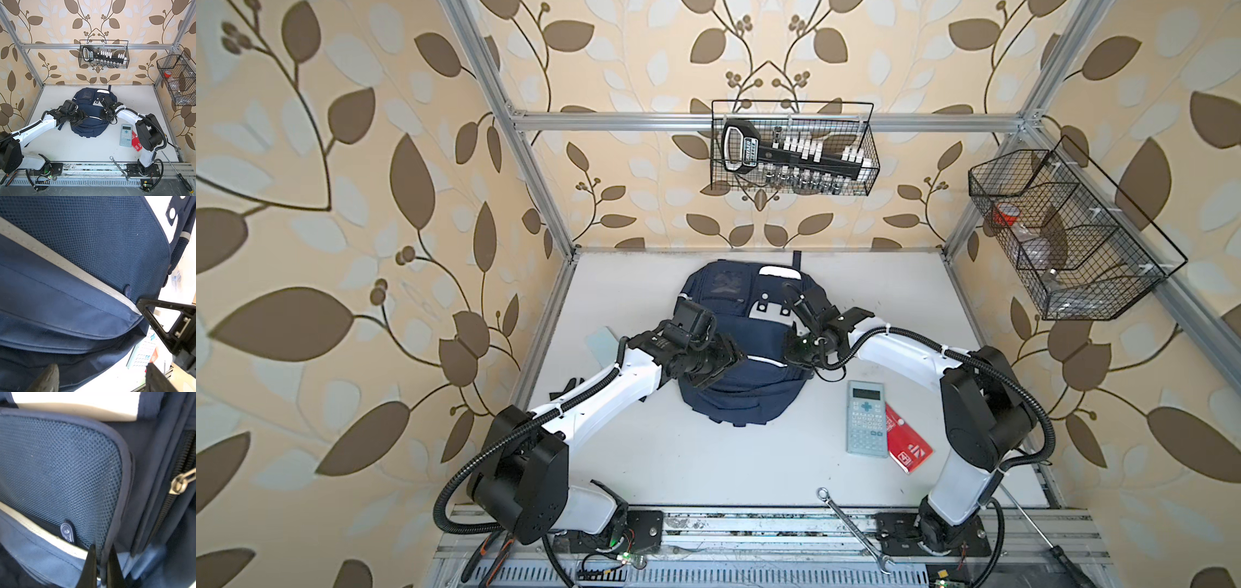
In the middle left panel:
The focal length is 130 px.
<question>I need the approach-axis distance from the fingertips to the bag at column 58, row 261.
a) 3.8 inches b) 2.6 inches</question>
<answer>b</answer>
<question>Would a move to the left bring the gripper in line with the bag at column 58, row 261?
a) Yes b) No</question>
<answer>a</answer>
